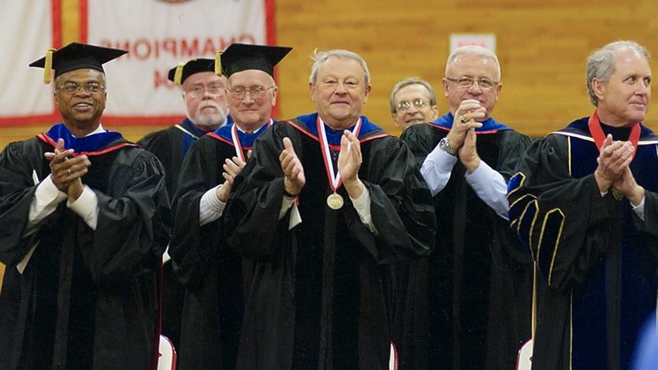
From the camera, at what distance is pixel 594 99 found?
32.4ft

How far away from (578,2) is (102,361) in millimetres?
10526

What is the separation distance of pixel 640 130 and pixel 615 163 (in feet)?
2.63

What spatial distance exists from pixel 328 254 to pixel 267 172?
490mm

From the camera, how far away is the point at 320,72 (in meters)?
10.3

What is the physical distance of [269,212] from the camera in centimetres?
970

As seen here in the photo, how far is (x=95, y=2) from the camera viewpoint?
20.1 m

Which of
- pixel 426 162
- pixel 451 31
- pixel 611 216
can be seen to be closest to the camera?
pixel 611 216

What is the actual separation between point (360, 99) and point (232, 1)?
9.84m

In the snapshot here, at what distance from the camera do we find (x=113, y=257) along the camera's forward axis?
10.1 m

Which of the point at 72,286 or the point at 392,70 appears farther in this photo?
the point at 392,70

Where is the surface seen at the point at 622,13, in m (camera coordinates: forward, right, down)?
(19.84, 2.71, -1.58)

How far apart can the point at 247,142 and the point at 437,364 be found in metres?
1.58

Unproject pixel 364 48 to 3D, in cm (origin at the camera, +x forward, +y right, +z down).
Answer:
(2017, 33, -128)

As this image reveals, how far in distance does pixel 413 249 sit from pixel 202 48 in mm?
10302

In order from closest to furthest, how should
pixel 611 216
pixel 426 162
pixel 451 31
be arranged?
1. pixel 611 216
2. pixel 426 162
3. pixel 451 31

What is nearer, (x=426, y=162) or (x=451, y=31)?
(x=426, y=162)

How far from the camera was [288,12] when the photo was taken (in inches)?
800

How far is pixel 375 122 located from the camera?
20047 mm

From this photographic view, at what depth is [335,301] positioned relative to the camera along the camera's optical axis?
10.0m

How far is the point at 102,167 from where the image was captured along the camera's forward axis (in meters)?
10.6

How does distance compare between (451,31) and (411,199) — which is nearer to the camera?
(411,199)

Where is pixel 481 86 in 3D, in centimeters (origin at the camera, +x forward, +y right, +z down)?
(1129, 80, -52)
